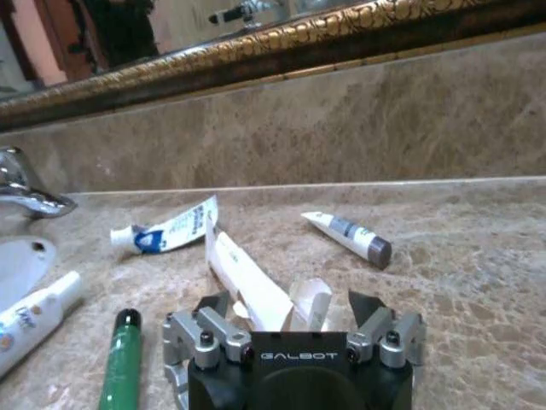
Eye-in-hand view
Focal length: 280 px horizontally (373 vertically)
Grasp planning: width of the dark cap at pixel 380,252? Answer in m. Roughly 0.023 m.
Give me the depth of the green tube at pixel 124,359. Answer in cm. I'd say 23.2 cm.
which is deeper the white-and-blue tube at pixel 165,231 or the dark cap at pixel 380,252 the white-and-blue tube
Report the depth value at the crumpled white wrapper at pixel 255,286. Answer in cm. 24.5 cm.
